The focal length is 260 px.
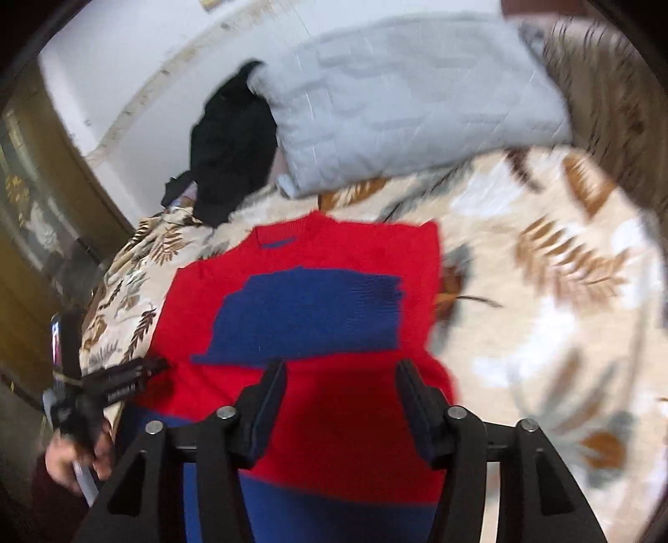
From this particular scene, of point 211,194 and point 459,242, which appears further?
point 211,194

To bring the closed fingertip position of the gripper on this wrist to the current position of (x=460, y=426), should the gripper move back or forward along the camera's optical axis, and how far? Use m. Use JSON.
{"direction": "back", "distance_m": 0.065}

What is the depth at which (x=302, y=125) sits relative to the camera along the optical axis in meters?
0.359

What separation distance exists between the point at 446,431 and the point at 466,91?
0.461 m

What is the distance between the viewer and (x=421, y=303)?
20.8 centimetres

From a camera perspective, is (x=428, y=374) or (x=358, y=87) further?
(x=358, y=87)

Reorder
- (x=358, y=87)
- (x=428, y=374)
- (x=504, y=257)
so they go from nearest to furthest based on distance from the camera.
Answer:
(x=428, y=374), (x=504, y=257), (x=358, y=87)

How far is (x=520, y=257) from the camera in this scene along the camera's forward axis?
0.218 m

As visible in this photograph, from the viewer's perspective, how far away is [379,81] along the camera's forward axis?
1.027ft

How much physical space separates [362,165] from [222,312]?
0.290 m

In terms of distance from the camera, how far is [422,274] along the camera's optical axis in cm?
22.5

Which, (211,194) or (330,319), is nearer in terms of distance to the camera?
(330,319)

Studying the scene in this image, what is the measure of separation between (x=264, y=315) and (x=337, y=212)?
208 millimetres

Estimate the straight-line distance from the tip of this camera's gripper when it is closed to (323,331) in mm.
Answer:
95

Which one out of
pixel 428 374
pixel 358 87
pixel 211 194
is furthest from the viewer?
pixel 211 194

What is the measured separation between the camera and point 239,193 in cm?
53.2

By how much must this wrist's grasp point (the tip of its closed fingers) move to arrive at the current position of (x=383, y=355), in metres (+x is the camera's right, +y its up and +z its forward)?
(0.034, -0.012, 0.070)

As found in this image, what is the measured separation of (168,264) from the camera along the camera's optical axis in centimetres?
50.8

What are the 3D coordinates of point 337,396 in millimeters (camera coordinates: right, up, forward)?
(-1, -81, 193)

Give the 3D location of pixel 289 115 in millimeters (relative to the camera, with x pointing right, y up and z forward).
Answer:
(-87, 318, 368)

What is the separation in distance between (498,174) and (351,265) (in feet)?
0.854

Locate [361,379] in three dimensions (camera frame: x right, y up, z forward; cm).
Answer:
(1.8, -6.7, 19.7)

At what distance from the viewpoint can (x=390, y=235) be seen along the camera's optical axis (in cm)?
28.5

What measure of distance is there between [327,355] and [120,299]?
670 mm

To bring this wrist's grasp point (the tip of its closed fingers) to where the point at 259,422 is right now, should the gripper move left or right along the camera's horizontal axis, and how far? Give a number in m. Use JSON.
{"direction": "left", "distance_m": 0.027}

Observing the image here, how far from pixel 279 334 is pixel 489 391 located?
0.617 ft

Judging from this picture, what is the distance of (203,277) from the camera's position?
0.374 m
